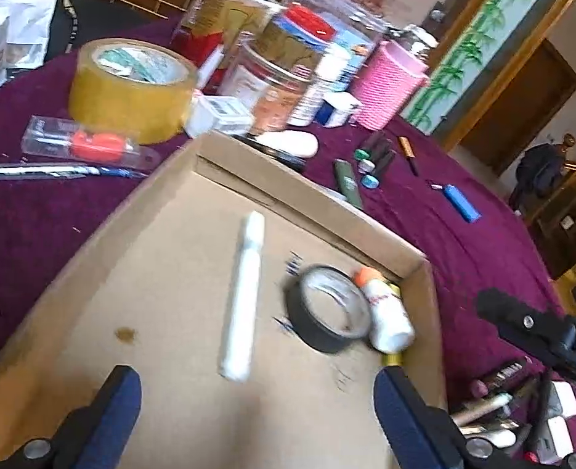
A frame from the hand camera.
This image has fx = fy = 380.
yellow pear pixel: can't see any yellow pear
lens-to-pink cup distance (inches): 21
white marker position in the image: [243, 294]
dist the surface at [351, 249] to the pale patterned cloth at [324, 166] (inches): can't see any pale patterned cloth
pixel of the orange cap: [368, 275]
